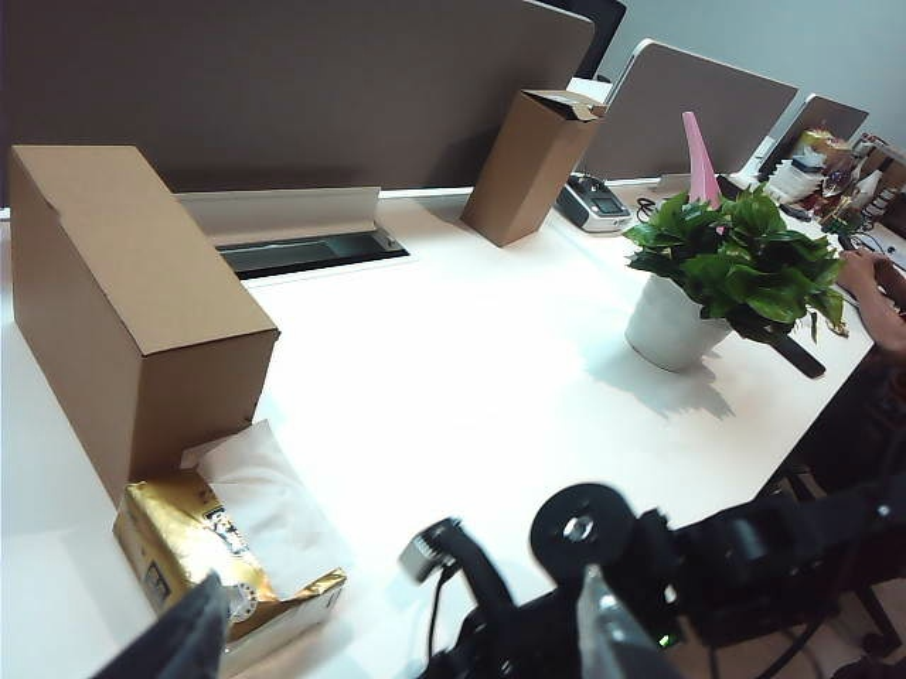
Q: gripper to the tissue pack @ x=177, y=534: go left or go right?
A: My answer: left.
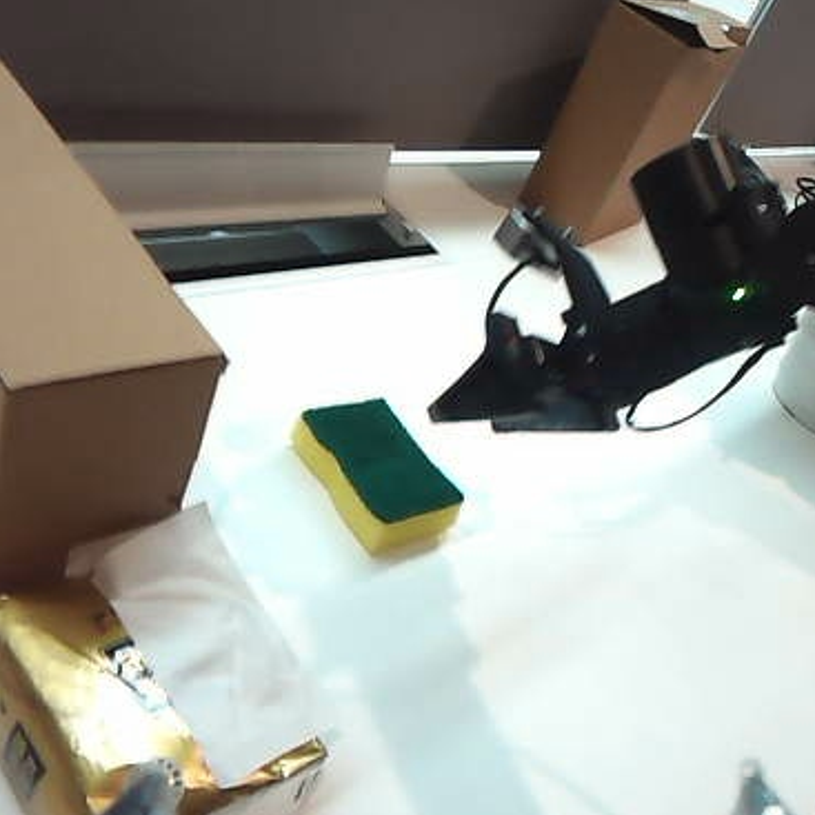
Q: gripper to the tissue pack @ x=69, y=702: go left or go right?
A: My answer: left.
